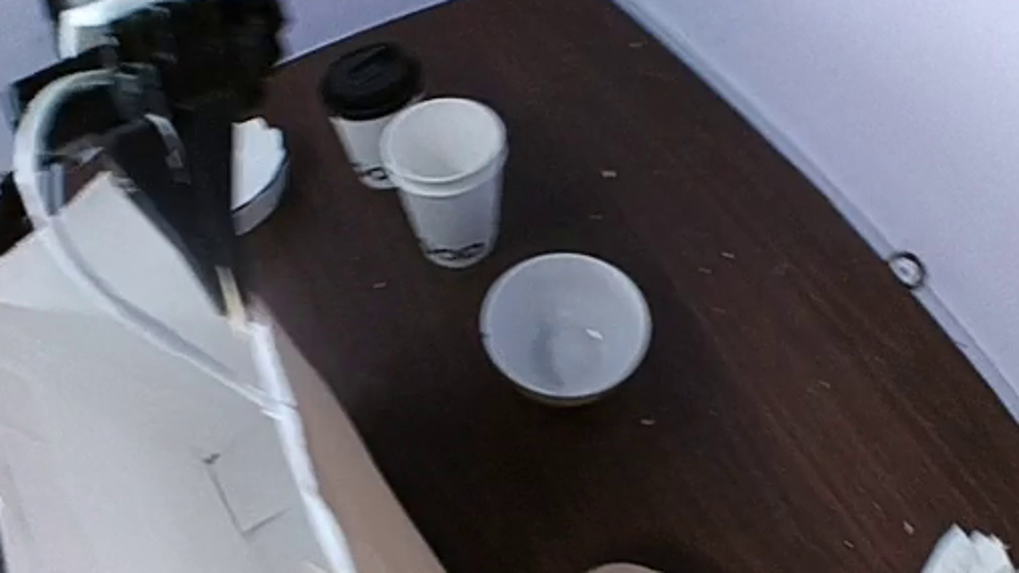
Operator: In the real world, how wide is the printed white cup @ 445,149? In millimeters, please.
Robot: 80 millimetres.
